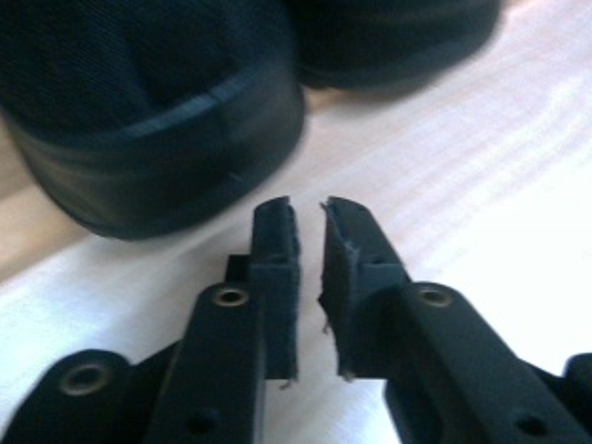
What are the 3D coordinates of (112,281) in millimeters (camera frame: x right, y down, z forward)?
(-57, 19, 124)

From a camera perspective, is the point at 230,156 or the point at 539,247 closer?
the point at 230,156

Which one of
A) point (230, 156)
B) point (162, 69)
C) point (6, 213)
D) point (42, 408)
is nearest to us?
point (42, 408)

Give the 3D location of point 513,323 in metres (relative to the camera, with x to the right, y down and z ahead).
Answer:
(0.065, 0.030, 0.127)

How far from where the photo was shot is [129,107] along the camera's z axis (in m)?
0.077

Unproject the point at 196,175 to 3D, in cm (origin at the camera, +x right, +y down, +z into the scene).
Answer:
(-2.3, -1.1, 9.4)

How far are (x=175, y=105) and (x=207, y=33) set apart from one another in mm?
15

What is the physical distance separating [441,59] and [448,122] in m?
0.031

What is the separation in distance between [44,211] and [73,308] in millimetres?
31

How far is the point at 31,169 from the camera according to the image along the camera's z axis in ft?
0.336

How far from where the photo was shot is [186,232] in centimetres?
13.2

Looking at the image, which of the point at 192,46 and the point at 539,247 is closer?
the point at 192,46

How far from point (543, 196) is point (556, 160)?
17mm

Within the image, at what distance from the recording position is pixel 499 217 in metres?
0.141

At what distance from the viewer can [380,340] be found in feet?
0.262

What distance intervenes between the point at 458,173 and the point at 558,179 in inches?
1.38

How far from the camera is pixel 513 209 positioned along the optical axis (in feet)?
0.468

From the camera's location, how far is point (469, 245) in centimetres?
13.6

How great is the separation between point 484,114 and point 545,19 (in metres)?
0.061

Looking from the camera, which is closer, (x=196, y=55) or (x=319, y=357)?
(x=196, y=55)

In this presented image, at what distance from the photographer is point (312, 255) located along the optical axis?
0.429ft

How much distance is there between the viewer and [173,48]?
0.075 m

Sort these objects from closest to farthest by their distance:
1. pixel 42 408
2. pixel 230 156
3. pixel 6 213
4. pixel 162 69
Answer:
pixel 42 408
pixel 162 69
pixel 230 156
pixel 6 213
